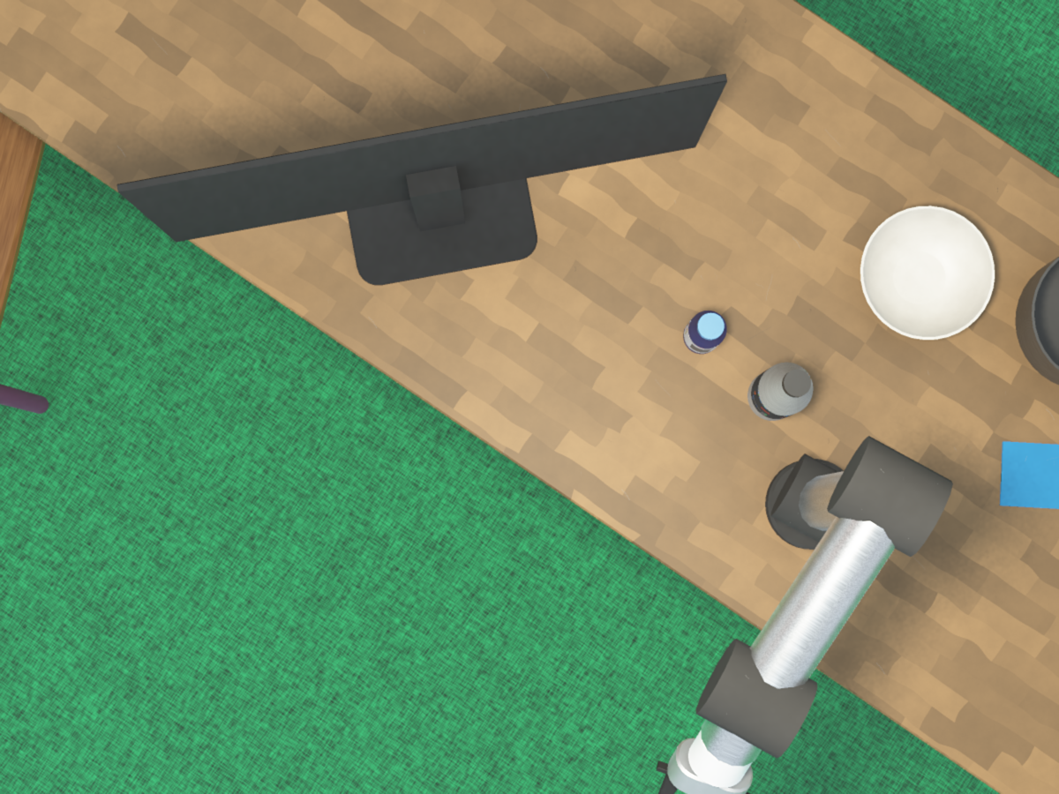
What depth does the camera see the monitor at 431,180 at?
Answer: 2.38 m
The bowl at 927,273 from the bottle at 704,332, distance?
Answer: 0.32 m
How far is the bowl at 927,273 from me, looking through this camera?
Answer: 2.66 m
